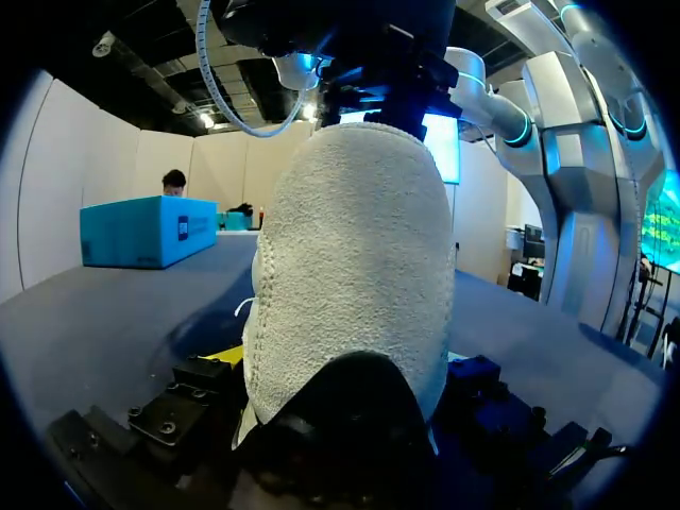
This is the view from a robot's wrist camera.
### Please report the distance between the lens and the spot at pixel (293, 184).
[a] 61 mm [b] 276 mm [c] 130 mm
a

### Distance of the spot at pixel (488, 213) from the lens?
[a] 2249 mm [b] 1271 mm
a

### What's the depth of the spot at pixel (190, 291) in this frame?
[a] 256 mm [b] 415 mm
a

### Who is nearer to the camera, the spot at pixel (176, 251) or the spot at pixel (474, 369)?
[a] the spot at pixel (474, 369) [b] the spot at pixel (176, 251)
a

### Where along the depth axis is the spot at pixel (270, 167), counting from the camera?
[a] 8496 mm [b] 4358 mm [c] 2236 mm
c

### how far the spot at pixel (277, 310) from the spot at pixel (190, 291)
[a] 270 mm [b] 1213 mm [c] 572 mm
a

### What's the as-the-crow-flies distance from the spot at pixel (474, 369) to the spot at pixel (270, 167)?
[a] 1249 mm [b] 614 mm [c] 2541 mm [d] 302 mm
c

